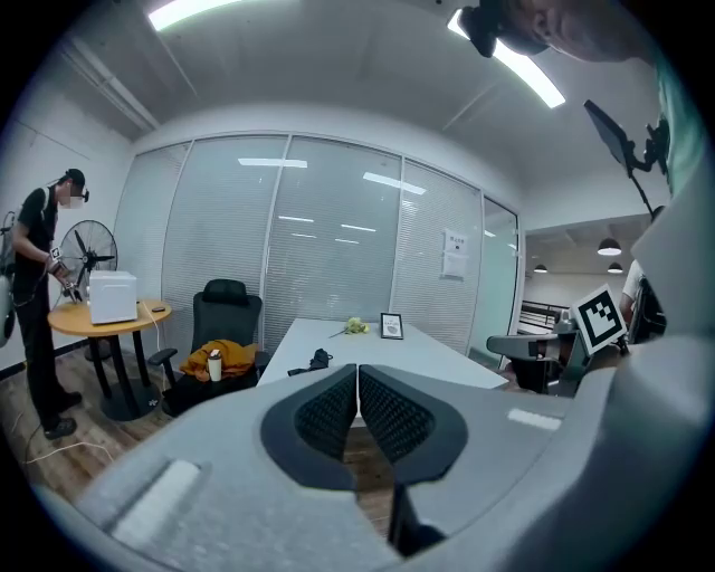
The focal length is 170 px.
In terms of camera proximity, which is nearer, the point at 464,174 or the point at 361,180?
the point at 361,180

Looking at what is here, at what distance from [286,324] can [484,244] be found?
2311mm

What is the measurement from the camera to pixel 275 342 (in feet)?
4.374

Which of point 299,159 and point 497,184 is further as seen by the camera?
point 497,184

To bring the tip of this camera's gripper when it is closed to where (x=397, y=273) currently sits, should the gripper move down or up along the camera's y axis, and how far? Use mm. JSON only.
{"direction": "up", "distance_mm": 157}

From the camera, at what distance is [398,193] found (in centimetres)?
147.1

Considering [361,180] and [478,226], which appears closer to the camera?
[361,180]

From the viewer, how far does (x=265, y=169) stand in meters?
1.216

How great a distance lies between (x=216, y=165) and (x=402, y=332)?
218.6 centimetres

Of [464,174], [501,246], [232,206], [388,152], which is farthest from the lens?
[501,246]

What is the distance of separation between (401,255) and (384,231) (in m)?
0.264

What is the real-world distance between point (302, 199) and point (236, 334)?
1.193m

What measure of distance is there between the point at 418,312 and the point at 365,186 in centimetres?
129.3

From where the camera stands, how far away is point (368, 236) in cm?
143.7

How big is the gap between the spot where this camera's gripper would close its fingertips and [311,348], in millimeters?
802

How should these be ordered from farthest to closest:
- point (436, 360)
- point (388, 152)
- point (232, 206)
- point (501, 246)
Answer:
point (501, 246) → point (388, 152) → point (232, 206) → point (436, 360)

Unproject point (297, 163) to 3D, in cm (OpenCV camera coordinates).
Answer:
(-52.1, -108.3, 127.5)

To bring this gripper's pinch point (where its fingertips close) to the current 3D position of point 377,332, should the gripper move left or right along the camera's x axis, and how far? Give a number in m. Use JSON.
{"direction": "right", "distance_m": 0.148}

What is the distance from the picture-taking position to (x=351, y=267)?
4.672ft

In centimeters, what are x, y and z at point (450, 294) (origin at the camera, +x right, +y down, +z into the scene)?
(100.7, 10.6, 165.2)

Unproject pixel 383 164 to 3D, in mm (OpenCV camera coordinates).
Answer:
(270, -1168, 1429)

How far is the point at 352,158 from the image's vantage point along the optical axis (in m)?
1.367

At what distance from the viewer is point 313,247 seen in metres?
1.353

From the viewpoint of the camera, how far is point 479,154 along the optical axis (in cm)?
168.1

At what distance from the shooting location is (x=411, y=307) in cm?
155.9

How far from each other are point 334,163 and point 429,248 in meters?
1.209

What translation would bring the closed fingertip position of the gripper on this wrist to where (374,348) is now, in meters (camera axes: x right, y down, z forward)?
(0.099, 0.310, 0.811)
